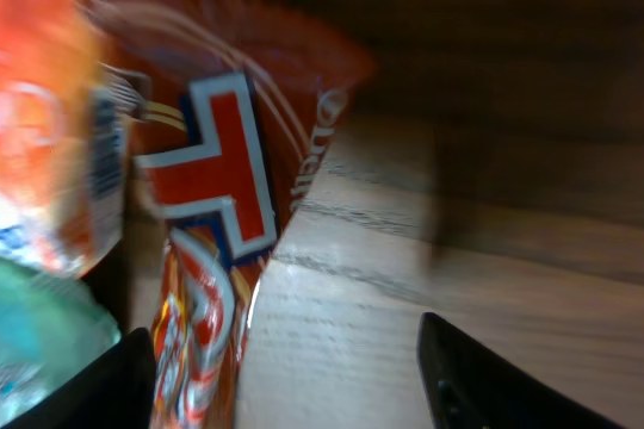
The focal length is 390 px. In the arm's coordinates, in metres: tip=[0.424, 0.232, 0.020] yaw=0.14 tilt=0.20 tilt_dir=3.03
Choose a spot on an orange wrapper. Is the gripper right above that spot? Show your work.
Orange wrapper: at (237, 75)
Going straight down, the gripper lands at: (292, 295)
Gap right in the picture ~ -0.006 m
Gap up in the picture ~ 0.064 m
Picture right, in the arm's axes = (cos(yaw), sin(yaw)) = (cos(0.14), sin(0.14)) = (0.990, 0.140)
Picture up, in the arm's axes = (-sin(yaw), cos(yaw)) = (-0.140, 0.990)
Move = gap right * picture right + gap up * picture up = -0.006 * (0.990, 0.140) + 0.064 * (-0.140, 0.990) = (-0.015, 0.063) m
Goal = tip + move = (0.424, 0.232) + (-0.015, 0.063) = (0.409, 0.295) m
Distance to move = sqrt((-0.015)**2 + 0.063**2) = 0.065 m
Lined up (within 0.02 m)? 0.065 >= 0.02, so no
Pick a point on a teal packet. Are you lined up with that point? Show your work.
Teal packet: at (25, 329)
Going straight down, the gripper lands at: (292, 295)
Gap right in the picture ~ -0.065 m
Gap up in the picture ~ 0.002 m
Picture right, in the arm's axes = (cos(yaw), sin(yaw)) = (cos(0.14), sin(0.14)) = (0.990, 0.140)
Picture up, in the arm's axes = (-sin(yaw), cos(yaw)) = (-0.140, 0.990)
Move = gap right * picture right + gap up * picture up = -0.065 * (0.990, 0.140) + 0.002 * (-0.140, 0.990) = (-0.065, -0.007) m
Goal = tip + move = (0.424, 0.232) + (-0.065, -0.007) = (0.359, 0.225) m
Distance to move = sqrt((-0.065)**2 + (-0.007)**2) = 0.065 m
Lined up (within 0.02 m)? 0.065 >= 0.02, so no
